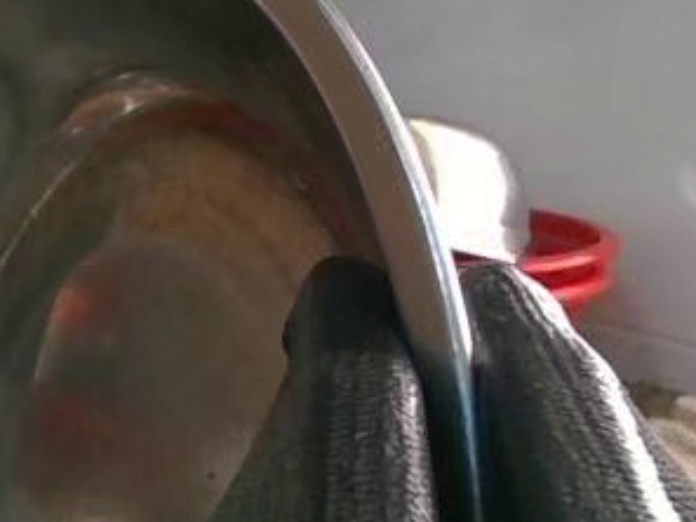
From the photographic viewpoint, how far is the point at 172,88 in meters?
0.159

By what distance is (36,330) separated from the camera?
0.192 metres

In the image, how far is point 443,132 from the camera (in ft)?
1.743

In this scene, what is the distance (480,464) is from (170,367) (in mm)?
96

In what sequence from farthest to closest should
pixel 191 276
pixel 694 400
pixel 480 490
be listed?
1. pixel 694 400
2. pixel 191 276
3. pixel 480 490

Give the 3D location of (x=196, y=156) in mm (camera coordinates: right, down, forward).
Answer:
(-25, -17, 157)

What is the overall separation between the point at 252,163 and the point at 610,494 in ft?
0.302

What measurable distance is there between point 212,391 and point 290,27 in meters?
0.072

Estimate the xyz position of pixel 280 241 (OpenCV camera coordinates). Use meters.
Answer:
(-0.010, -0.003, 0.139)

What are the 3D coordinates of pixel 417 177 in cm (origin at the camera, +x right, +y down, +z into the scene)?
(0.6, -0.7, 8.5)

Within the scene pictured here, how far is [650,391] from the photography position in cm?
65.3

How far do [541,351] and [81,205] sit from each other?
0.127 meters

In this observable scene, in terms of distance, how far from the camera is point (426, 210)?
83 mm

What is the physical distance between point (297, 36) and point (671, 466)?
54mm

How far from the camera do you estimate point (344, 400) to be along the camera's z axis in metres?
0.070

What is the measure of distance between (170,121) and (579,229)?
50.2 cm

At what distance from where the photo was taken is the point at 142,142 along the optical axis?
0.168m

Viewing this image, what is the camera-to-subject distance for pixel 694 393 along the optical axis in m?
0.652

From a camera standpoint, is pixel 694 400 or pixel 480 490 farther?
pixel 694 400

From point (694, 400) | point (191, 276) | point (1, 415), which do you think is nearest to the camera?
point (191, 276)

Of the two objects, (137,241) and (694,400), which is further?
(694,400)

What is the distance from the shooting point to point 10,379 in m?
0.195

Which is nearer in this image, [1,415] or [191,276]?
[191,276]
